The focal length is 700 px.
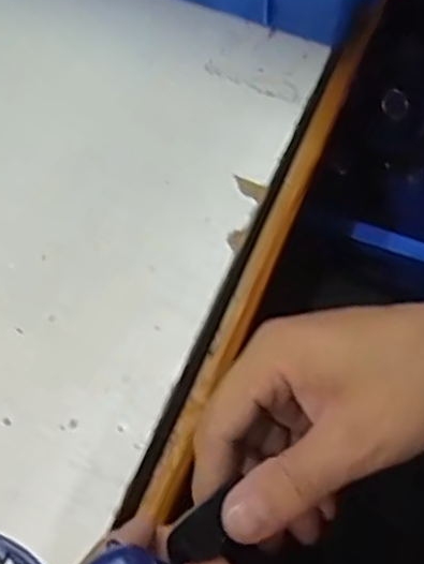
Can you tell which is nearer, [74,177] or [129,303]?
[129,303]

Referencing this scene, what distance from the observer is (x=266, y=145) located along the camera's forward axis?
0.450 metres

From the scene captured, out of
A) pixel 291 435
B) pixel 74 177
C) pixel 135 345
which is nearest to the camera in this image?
pixel 291 435

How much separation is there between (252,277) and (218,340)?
45 millimetres

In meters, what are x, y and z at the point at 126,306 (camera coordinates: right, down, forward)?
(-0.048, 0.012, 0.408)

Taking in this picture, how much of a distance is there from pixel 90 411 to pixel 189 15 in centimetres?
28.9

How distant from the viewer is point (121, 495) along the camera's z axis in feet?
1.205

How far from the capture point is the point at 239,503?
26.9 cm

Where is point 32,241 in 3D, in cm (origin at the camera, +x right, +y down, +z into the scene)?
(-10.8, -2.6, 43.2)

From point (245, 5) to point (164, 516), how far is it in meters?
0.329

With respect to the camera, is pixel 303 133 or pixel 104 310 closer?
pixel 104 310

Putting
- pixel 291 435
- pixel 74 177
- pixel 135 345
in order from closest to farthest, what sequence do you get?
pixel 291 435 < pixel 135 345 < pixel 74 177

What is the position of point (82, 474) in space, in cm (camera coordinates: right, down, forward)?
(-6.4, 9.4, 37.4)

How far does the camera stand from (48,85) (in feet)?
1.605

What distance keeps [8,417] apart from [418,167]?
45.4cm

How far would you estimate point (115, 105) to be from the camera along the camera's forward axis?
473 millimetres

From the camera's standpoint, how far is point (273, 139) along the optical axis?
452 millimetres

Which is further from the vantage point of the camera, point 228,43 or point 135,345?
point 228,43

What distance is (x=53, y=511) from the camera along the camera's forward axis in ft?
1.210

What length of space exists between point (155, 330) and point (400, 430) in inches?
6.57

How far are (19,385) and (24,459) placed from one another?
38 mm

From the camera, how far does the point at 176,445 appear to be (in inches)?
15.71

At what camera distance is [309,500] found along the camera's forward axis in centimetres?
26.8
